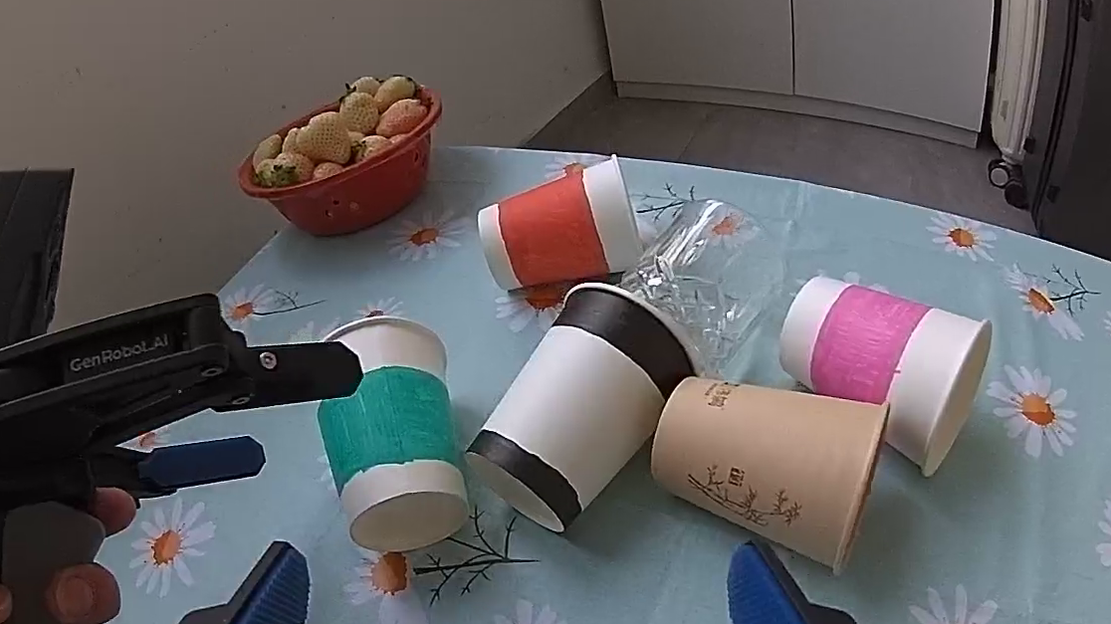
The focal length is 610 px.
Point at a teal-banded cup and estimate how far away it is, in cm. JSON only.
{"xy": [397, 443], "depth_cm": 25.2}
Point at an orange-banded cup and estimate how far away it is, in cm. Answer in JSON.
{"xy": [556, 234], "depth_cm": 34.5}
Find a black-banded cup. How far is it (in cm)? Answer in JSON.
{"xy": [581, 408], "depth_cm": 24.3}
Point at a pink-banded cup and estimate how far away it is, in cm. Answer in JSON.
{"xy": [880, 358], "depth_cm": 22.5}
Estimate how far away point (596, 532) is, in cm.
26.6
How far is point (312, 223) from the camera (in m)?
0.477
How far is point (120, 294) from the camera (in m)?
0.634
